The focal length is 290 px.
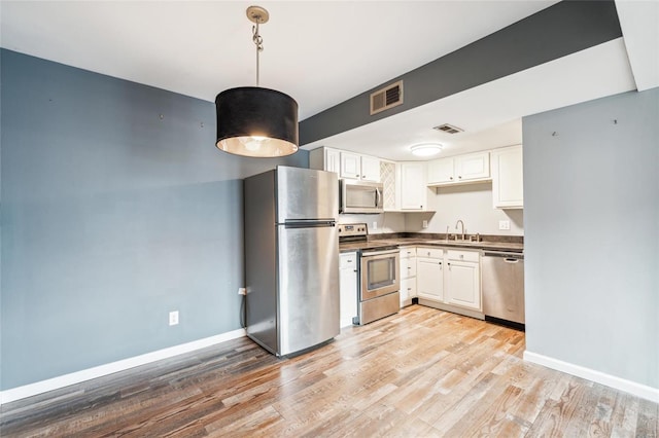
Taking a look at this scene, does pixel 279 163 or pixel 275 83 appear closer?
pixel 275 83

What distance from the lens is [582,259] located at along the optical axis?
90.0 inches

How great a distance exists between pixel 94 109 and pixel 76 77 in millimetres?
260

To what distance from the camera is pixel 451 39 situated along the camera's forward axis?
6.56 ft

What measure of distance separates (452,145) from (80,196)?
3931 millimetres

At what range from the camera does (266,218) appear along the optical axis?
9.11 ft

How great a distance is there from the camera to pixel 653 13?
123 cm

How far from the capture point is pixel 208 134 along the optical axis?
3.01 m

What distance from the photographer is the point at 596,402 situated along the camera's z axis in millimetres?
1964

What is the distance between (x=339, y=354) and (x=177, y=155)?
8.22 ft

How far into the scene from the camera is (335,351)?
281 cm

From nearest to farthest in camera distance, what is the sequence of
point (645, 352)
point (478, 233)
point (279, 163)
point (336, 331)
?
point (645, 352) → point (336, 331) → point (279, 163) → point (478, 233)

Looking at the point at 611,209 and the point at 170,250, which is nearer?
the point at 611,209

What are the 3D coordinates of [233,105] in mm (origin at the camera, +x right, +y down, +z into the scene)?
(-500, -591, 1481)

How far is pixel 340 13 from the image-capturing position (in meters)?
1.77

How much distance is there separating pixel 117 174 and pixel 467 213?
442 centimetres

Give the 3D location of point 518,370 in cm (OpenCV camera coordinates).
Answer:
(158, 127, 239)

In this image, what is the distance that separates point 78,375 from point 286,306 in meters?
1.72

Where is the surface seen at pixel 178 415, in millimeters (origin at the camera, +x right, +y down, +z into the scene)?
(-997, 1303, 1886)

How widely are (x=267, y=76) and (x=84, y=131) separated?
5.18 feet

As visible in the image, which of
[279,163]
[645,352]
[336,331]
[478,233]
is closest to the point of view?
[645,352]

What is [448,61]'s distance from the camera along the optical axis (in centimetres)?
217

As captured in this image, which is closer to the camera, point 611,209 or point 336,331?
point 611,209
